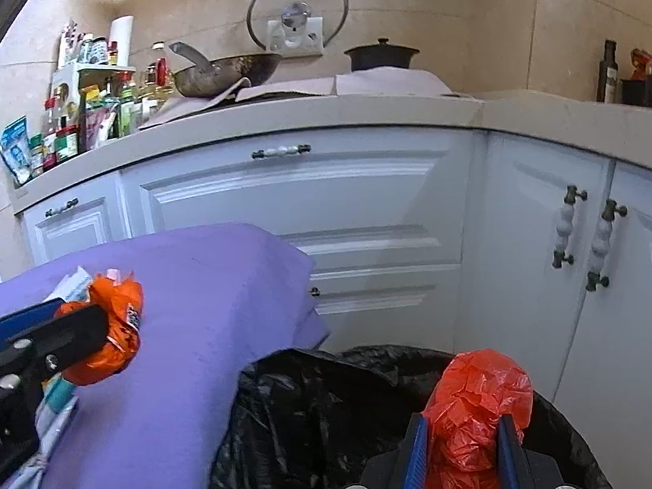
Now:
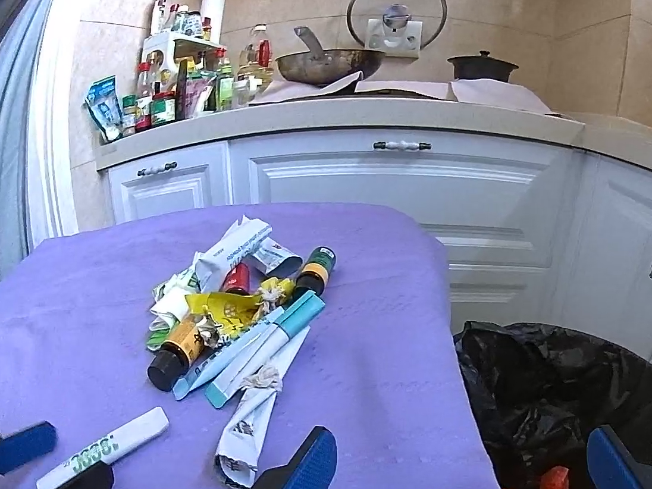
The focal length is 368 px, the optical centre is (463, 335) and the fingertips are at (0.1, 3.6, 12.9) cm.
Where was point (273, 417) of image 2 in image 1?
out of view
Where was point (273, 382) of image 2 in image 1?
[38, 460]
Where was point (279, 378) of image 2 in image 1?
[43, 456]
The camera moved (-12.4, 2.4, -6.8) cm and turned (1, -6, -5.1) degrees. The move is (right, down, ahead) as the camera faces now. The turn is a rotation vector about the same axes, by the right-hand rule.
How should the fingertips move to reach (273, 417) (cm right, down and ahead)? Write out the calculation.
Match in image 1: out of view, so can't triangulate
Depth ~ 16.2 cm
Right of the camera ~ -9.5 cm
Down from the camera ~ 4.0 cm
Offset = (right, down, depth) - fingertips = (-9.5, 4.0, 16.2) - (0.1, 3.6, 12.9) = (-9.6, 0.4, 3.3) cm
Would closing now pinch that exact spot? no
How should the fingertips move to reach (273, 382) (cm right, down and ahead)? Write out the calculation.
Match in image 1: (38, 460)
Lens distortion: too large to triangulate
Depth ~ 16.8 cm
Right of the camera ~ -9.6 cm
Down from the camera ~ 2.4 cm
Offset = (right, down, depth) - fingertips = (-9.6, 2.4, 16.8) - (0.1, 3.6, 12.9) = (-9.7, -1.2, 3.9) cm
Would closing now pinch that exact spot? no
